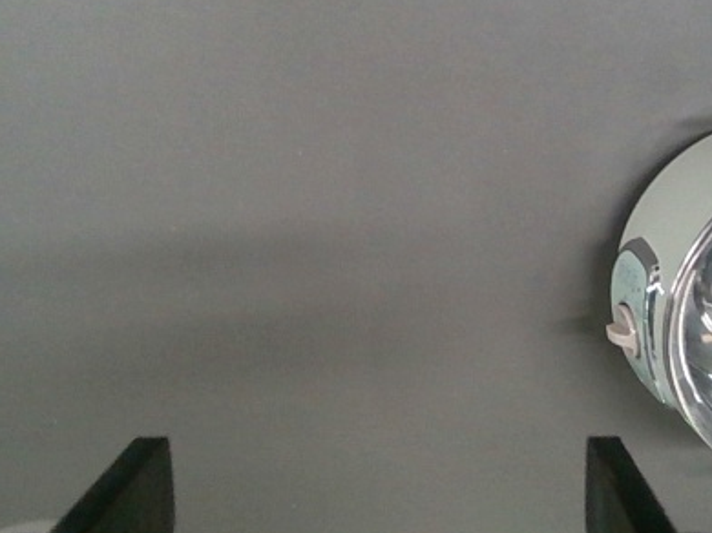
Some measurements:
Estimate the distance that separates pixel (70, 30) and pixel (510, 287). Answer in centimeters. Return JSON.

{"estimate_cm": 40.4}

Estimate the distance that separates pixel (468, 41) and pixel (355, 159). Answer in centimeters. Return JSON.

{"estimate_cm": 12.8}

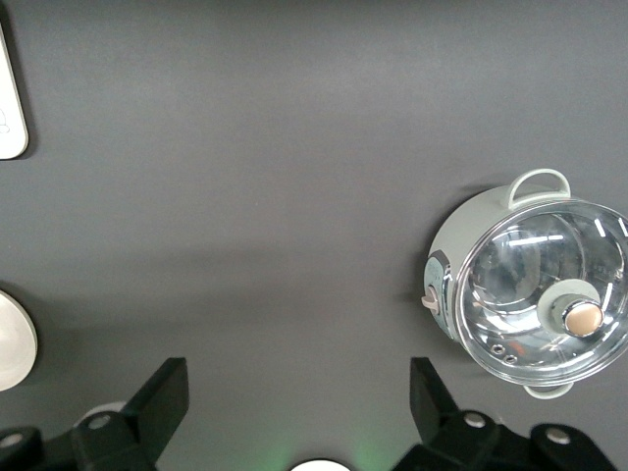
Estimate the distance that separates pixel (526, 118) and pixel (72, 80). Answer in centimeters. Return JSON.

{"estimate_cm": 63.3}

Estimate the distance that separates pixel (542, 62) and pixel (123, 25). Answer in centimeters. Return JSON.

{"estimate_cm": 56.3}

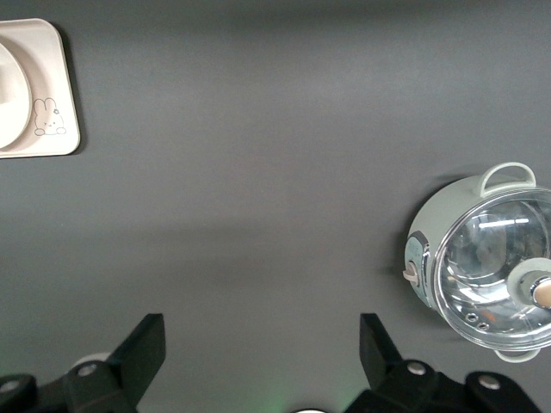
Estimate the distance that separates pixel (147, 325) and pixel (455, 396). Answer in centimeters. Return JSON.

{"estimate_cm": 11.5}

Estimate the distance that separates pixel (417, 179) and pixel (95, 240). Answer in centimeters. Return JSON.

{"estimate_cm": 60.3}

